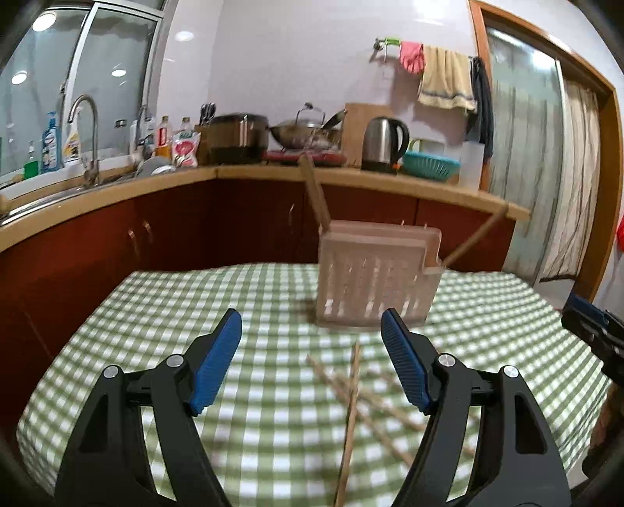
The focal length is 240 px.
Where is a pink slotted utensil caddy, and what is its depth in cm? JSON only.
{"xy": [376, 277], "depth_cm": 30.5}
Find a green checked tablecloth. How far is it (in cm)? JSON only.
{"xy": [156, 312], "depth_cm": 33.4}
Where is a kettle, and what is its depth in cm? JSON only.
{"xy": [384, 144], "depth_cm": 81.7}
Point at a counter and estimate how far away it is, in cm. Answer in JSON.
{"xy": [390, 185], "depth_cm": 66.7}
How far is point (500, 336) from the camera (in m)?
0.308
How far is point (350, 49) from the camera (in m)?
0.963
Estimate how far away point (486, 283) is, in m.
0.484
